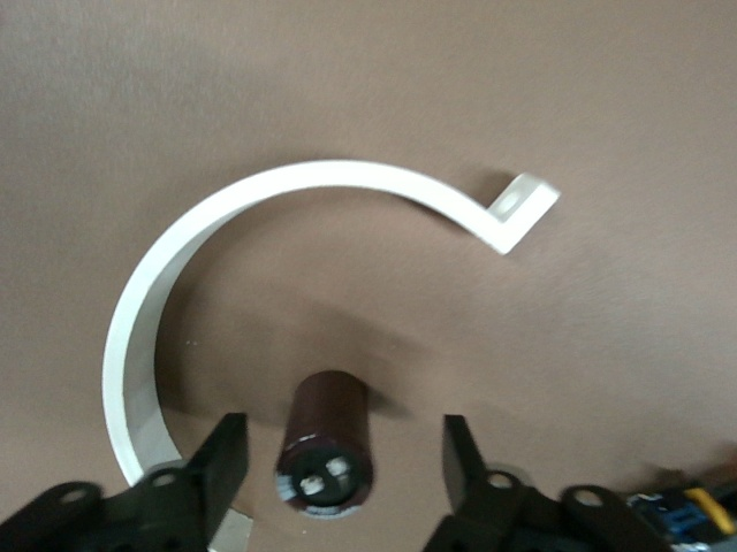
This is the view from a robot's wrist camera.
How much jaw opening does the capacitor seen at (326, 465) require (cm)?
2.7 centimetres.
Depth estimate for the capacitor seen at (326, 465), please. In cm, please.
12.6 centimetres.
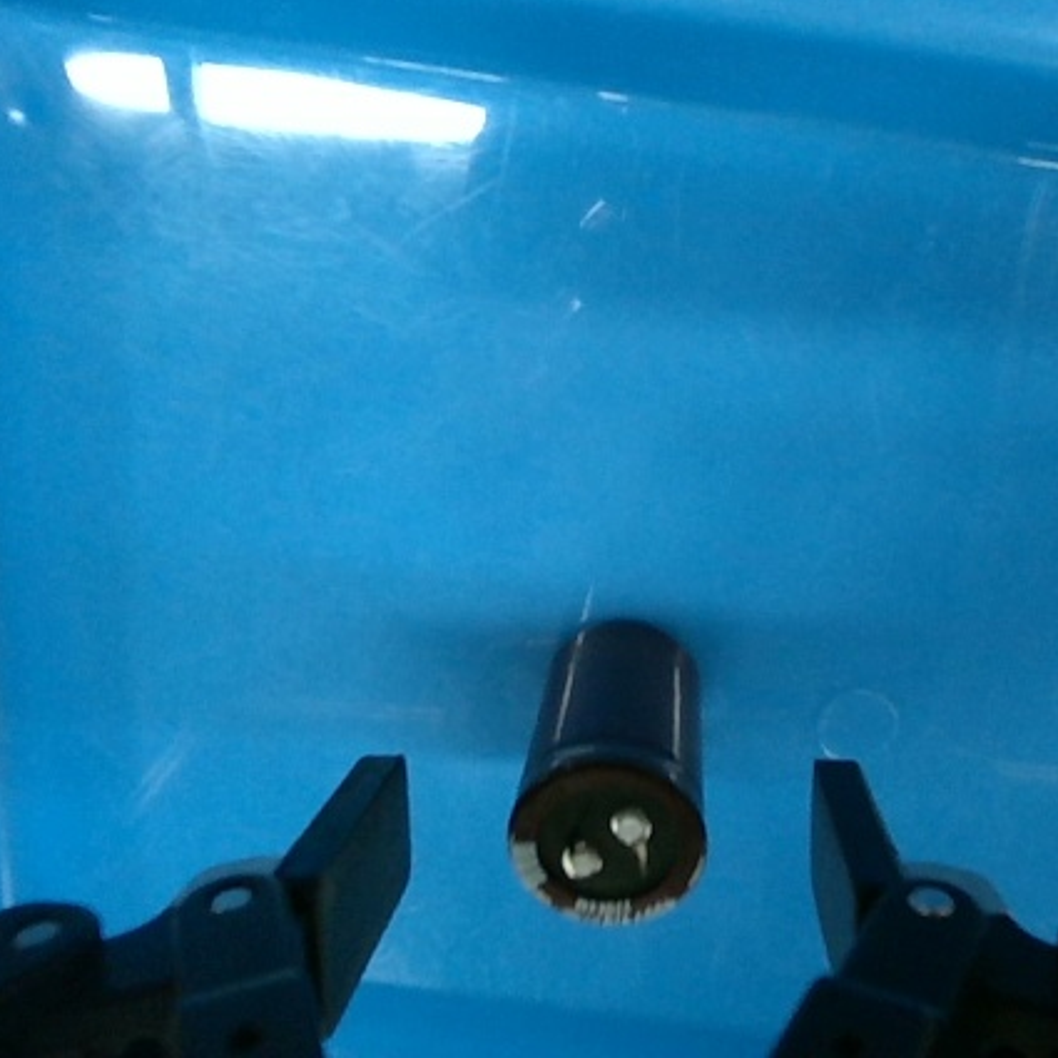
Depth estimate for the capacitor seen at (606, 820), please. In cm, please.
14.5 centimetres.
